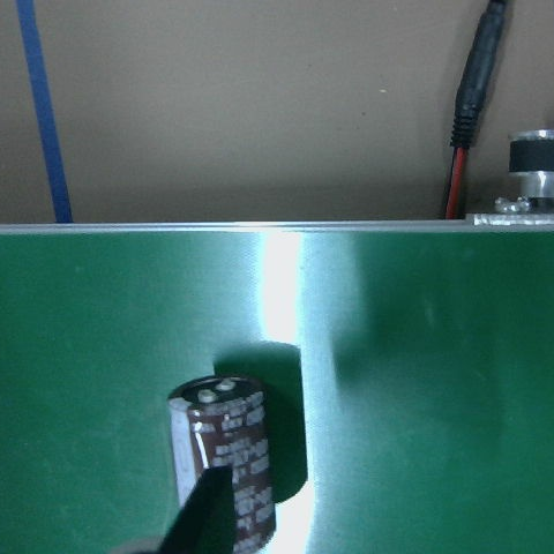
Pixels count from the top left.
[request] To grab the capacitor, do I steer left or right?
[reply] Left.
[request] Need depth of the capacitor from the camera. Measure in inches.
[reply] 6.6 in.
